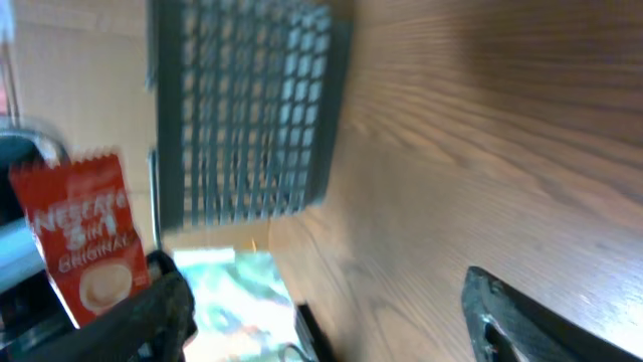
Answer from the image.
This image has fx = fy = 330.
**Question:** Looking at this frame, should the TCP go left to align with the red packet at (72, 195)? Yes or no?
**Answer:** yes

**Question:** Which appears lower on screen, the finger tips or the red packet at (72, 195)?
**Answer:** the finger tips

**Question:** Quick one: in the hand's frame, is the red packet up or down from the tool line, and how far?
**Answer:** up: 19mm

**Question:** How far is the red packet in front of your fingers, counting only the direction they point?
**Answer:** 28mm

